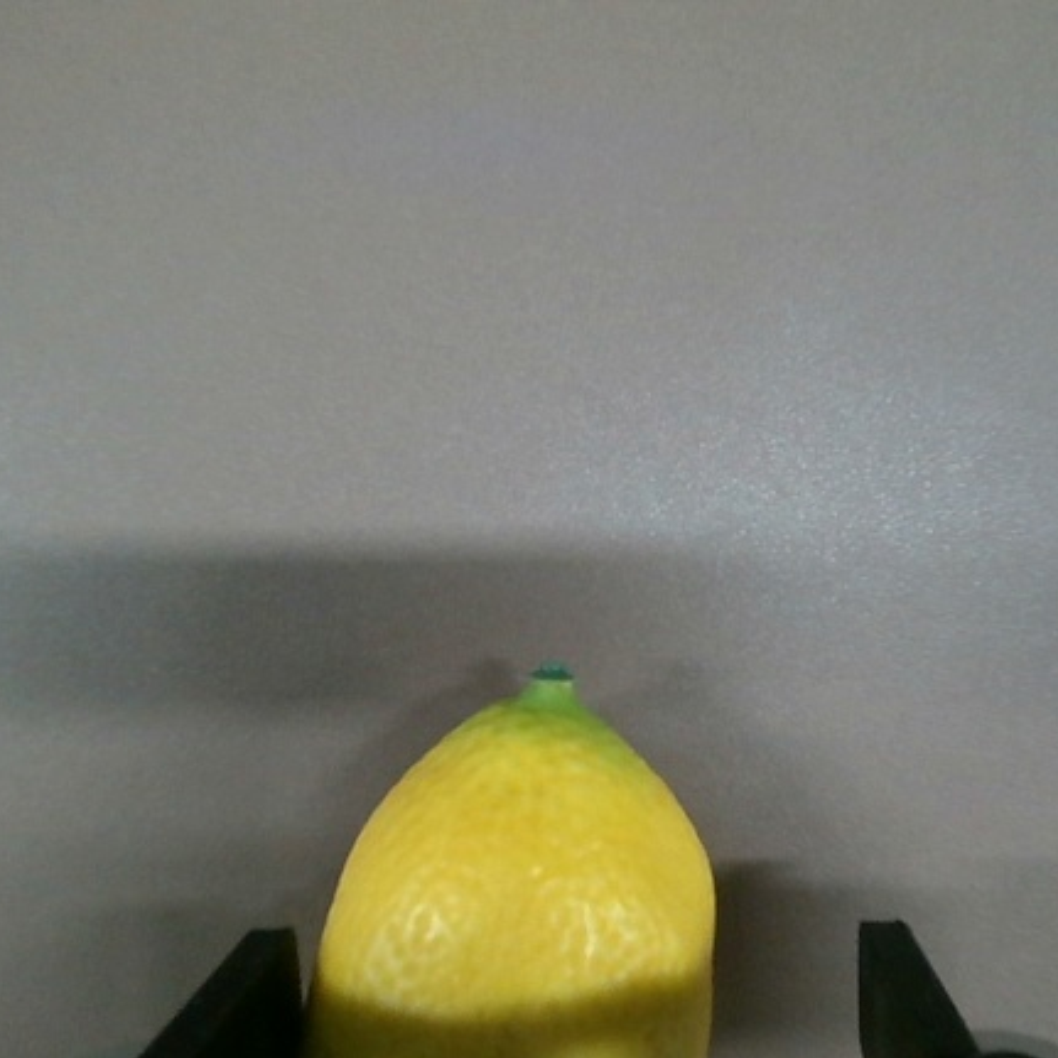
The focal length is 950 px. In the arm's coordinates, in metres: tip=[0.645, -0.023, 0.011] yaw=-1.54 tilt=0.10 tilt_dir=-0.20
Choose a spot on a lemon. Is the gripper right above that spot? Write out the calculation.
Lemon: pixel (511, 943)
Where the gripper would land: (581, 938)
Gap right in the image ≈ -0.008 m
Gap up in the image ≈ 0.015 m
Image right, in the arm's axes = (cos(yaw), sin(yaw)) = (cos(-1.54), sin(-1.54)) = (0.031, -1.000)
Image up, in the arm's axes = (-sin(yaw), cos(yaw)) = (1.000, 0.031)
Move = gap right × image right + gap up × image up = -0.008 × (0.031, -1.000) + 0.015 × (1.000, 0.031) = (0.015, 0.008) m
New position = tip + move = (0.645, -0.023) + (0.015, 0.008) = (0.660, -0.015) m
Distance to move = √(0.015² + 0.008²) = 0.017 m
Lined up (within 0.02 m)? 0.017 < 0.02, so yes
